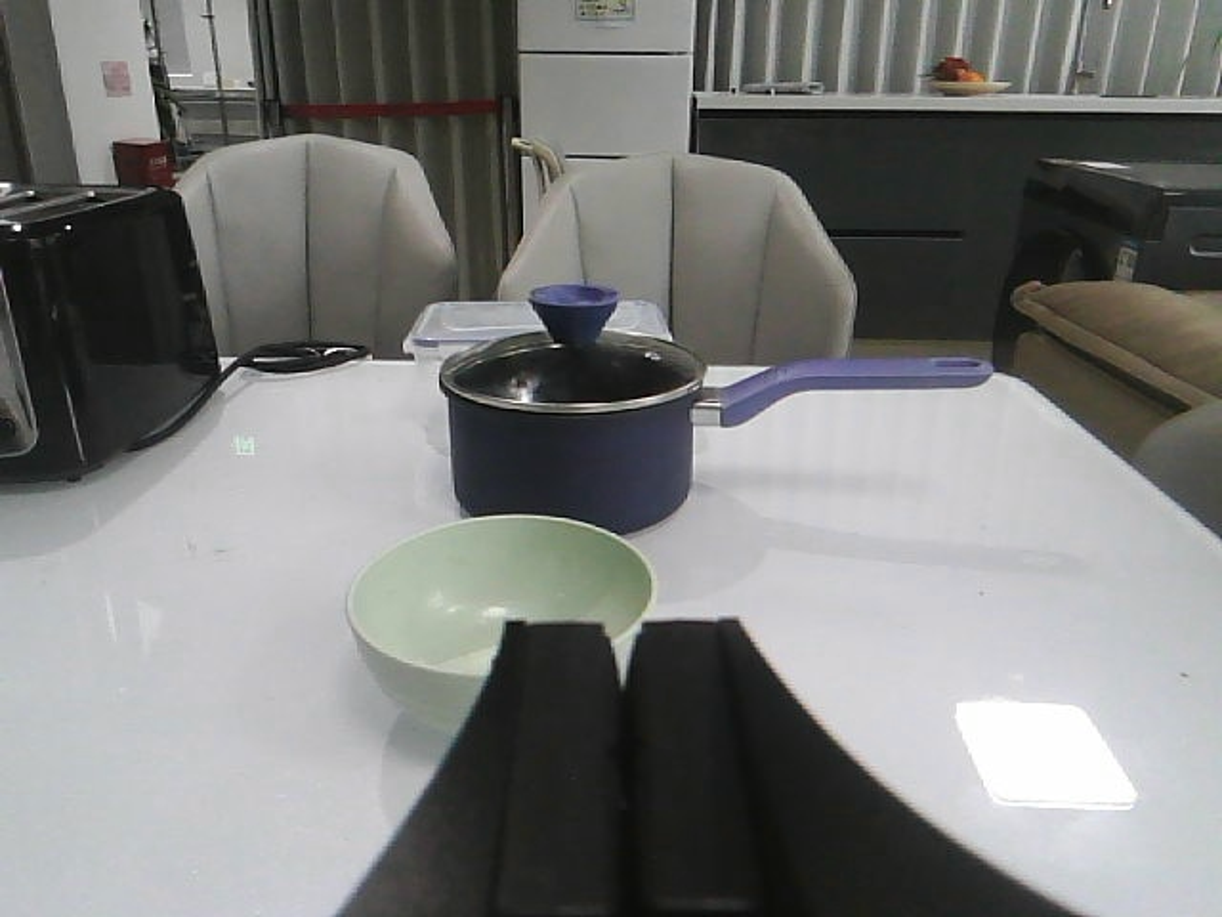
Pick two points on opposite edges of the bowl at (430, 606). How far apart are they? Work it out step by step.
Actual span: about 13.7 cm
Opposite edges: (363, 660), (638, 552)
Span in the image = sqrt((638 - 363)^2 + (660 - 552)^2) = 295 px
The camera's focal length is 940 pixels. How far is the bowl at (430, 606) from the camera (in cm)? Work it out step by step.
Distance = focal length * actual span / span in the image = 940 * 13.7 / 295 = 43.7 cm
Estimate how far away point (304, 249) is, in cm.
158.1
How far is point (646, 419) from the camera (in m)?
0.561
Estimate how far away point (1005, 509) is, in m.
0.642
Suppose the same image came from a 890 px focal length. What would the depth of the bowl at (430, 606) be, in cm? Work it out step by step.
Distance = focal length * actual span / span in the image = 890 * 13.7 / 295 = 41.3 cm
